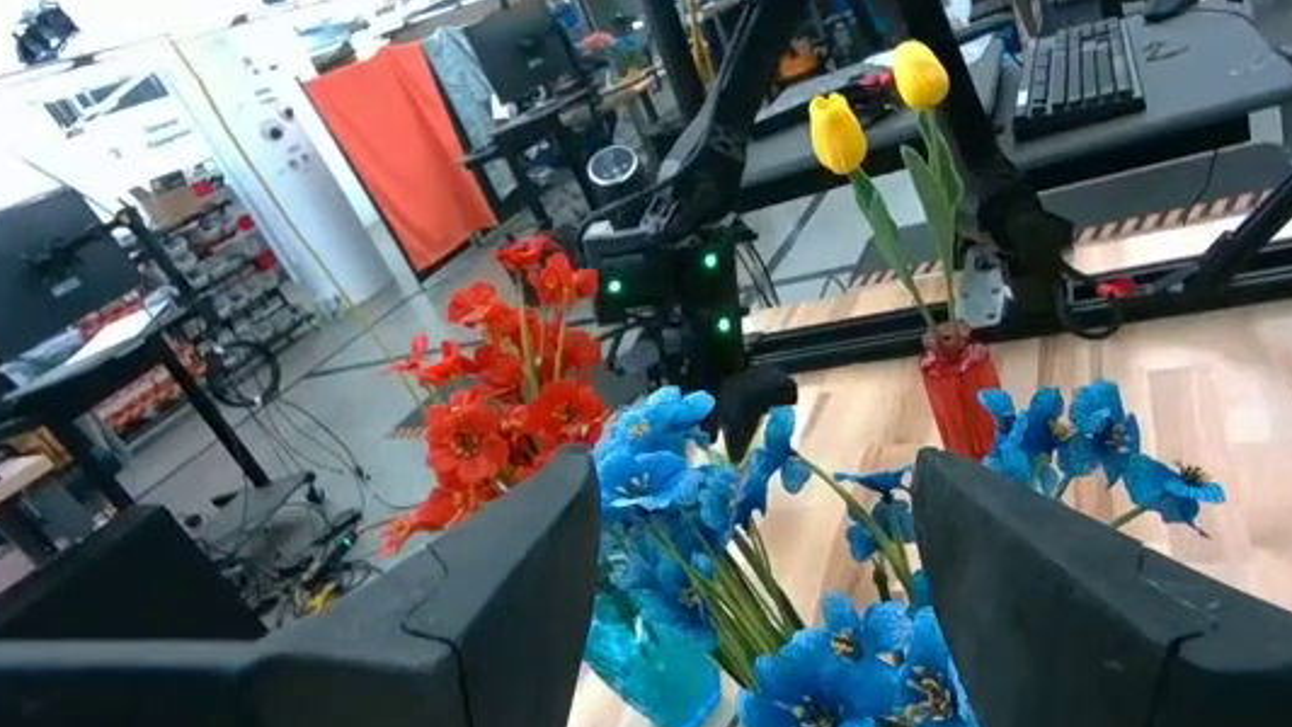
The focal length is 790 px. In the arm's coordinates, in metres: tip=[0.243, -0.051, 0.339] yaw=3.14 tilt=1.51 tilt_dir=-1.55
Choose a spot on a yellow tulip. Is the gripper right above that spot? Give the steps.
Yellow tulip: pixel (839, 144)
Spot straight below the gripper: below the picture
Error right in the picture ≈ 0.069 m
Error up in the picture ≈ 0.388 m
Picture right, in the arm's axes = (cos(yaw), sin(yaw)) = (cos(3.14), sin(3.14)) = (-1.000, 0.002)
Picture up, in the arm's axes = (-sin(yaw), cos(yaw)) = (-0.002, -1.000)
Move = error right × picture right + error up × picture up = 0.069 × (-1.000, 0.002) + 0.388 × (-0.002, -1.000) = (-0.070, -0.388) m
New position = tip + move = (0.243, -0.051) + (-0.070, -0.388) = (0.173, -0.439) m
Length of the move = √((-0.070)² + (-0.388)²) = 0.394 m
Lined up (within 0.02 m)? 0.394 ≥ 0.02, so no
